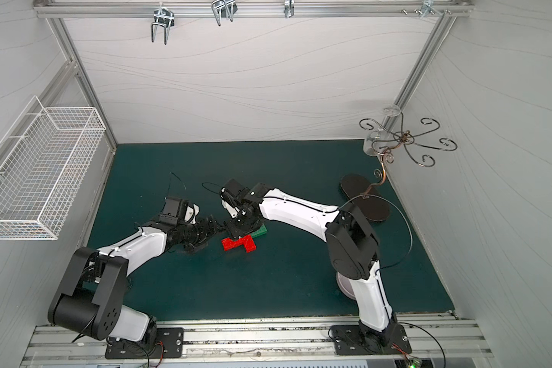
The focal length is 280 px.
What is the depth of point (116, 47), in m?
0.93
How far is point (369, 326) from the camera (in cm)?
65.0
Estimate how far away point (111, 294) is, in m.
0.44
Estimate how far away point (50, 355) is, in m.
0.73
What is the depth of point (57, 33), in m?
0.86
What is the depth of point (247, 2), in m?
0.83
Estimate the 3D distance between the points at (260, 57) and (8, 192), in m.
0.81
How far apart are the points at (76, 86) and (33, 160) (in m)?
0.37
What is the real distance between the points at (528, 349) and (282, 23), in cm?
105.7
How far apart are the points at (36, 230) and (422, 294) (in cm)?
103.8
